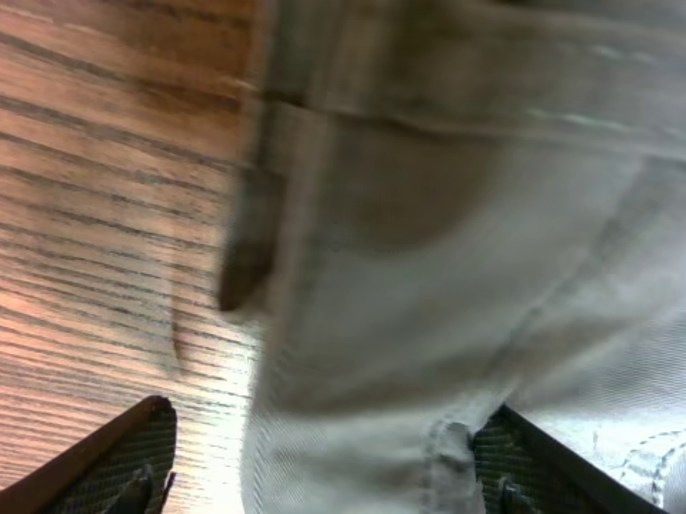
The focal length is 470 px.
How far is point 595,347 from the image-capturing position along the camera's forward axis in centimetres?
10.5

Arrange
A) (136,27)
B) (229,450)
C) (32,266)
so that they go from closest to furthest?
1. (136,27)
2. (32,266)
3. (229,450)

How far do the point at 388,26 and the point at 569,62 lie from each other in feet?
0.097

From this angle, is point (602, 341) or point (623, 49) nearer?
point (623, 49)

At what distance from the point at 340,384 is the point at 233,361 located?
2.5 cm

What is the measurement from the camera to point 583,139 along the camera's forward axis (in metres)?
0.080

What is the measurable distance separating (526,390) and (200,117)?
0.307ft

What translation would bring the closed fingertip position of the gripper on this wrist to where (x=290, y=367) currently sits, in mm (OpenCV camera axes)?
(-8, -9, 8)

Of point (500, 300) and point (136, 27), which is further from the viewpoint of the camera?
point (500, 300)

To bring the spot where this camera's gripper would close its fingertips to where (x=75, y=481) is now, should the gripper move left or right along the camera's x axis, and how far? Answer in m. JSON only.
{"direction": "left", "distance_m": 0.031}

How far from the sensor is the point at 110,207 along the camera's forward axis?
83 mm

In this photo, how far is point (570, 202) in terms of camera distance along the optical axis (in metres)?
0.086

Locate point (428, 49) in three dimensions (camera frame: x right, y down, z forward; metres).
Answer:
(0.013, -0.032, 0.072)

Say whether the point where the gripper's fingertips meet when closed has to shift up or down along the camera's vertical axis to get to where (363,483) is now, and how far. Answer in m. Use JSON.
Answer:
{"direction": "down", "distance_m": 0.027}

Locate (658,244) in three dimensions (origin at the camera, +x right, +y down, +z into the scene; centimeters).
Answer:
(6.1, -0.2, 9.1)

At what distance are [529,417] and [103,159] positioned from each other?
110 mm

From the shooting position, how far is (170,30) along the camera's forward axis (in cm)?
6.9

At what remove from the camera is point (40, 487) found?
0.187ft

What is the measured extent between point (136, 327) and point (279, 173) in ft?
0.155

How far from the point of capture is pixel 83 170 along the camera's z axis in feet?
0.260

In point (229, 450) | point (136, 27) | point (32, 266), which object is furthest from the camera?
point (229, 450)

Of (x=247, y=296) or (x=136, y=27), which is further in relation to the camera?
(x=247, y=296)

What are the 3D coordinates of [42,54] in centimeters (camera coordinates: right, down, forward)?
(-4.7, -3.1, 7.0)

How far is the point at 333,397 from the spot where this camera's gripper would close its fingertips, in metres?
0.013

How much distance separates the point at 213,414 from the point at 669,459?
12.0 centimetres

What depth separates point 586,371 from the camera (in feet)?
0.359

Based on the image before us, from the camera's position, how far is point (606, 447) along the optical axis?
0.123 metres
